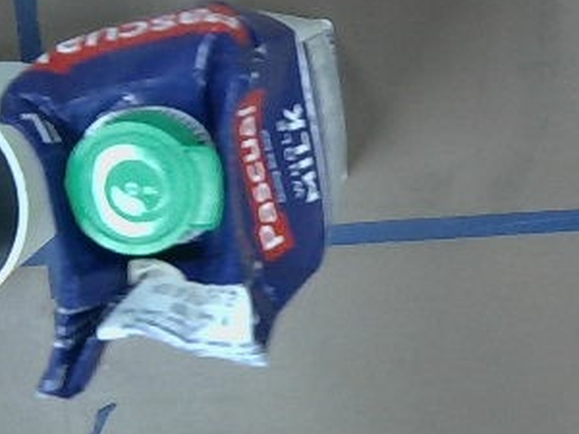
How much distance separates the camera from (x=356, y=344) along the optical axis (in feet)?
1.348

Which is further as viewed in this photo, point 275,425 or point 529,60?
point 275,425

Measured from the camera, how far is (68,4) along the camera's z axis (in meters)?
0.383

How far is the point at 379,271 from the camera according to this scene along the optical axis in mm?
400

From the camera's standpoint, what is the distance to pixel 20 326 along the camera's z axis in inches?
16.69

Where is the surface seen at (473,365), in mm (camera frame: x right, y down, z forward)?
(84, 68, 408)

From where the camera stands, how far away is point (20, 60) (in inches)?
15.42

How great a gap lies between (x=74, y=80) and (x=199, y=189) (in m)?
0.041

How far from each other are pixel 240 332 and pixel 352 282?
0.210 meters

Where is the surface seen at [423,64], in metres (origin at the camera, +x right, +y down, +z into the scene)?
(0.057, -0.065, 0.375)

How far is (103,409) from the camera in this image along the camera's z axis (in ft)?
1.414

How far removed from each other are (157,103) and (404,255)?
212mm

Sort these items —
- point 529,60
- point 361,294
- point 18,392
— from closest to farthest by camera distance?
point 529,60 → point 361,294 → point 18,392

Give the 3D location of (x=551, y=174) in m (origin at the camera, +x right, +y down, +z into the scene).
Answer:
(0.113, -0.018, 0.382)

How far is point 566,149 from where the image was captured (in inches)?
14.89

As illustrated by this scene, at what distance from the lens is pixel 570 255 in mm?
390

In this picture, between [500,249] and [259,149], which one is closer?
[259,149]

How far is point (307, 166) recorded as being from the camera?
22.8cm

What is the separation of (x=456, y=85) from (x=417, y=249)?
0.075 m

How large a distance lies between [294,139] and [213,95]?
0.089 feet

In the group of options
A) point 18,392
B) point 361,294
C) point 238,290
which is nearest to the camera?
point 238,290

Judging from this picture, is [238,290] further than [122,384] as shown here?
No

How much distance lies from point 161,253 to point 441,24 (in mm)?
207
